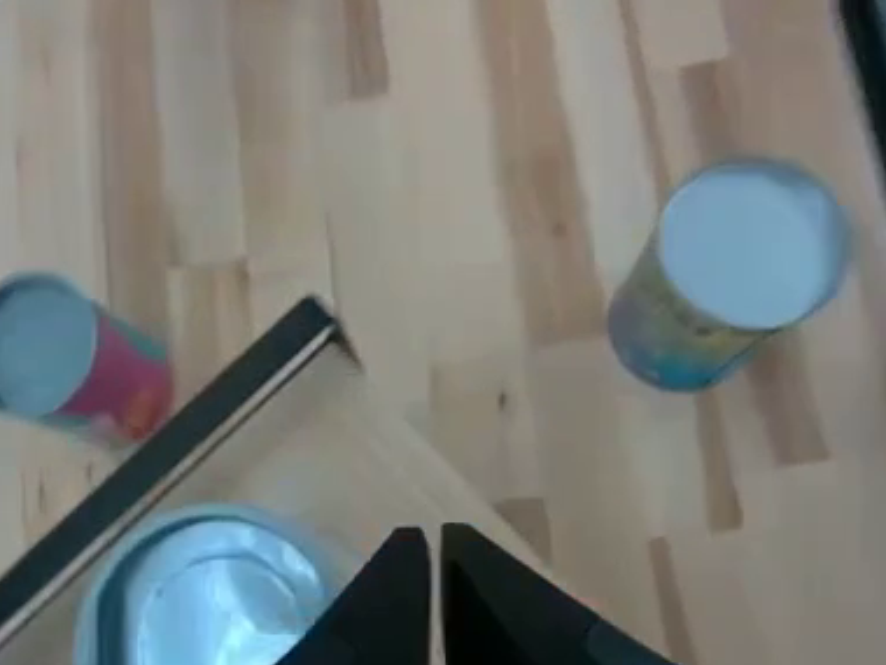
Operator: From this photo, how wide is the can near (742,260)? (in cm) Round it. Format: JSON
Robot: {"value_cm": 6}
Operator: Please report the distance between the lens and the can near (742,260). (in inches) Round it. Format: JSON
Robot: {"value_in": 11}
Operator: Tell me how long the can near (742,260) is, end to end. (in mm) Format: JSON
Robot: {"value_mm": 109}
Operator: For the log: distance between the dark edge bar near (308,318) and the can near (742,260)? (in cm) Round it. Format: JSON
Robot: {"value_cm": 17}
